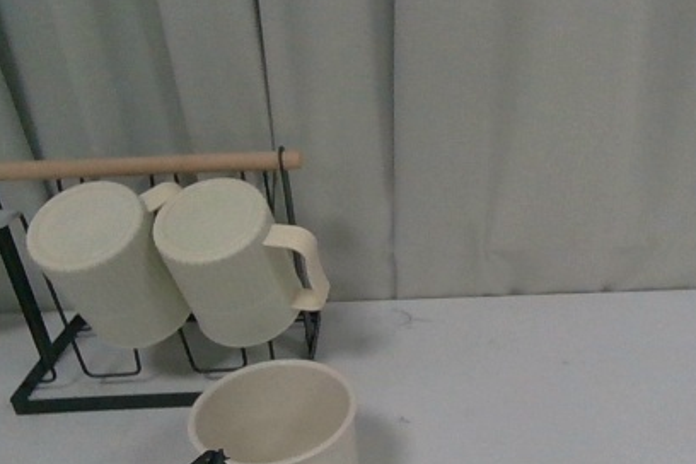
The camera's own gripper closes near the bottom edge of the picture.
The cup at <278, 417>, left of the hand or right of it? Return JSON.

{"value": "left"}

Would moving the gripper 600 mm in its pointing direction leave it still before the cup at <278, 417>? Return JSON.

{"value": false}

